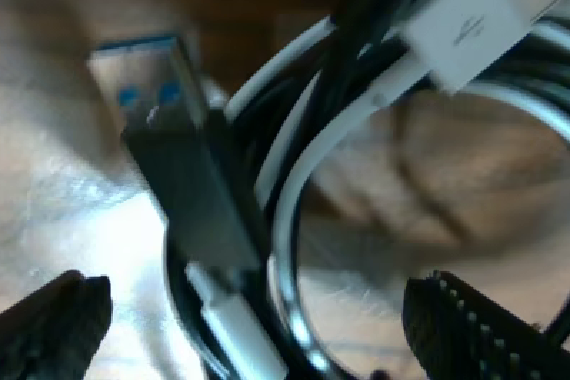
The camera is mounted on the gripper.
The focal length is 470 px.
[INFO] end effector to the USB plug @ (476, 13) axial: 1.1 cm.
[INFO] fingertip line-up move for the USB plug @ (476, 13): Right by 3.9 cm, then up by 5.6 cm.
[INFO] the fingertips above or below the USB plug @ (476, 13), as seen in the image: Below.
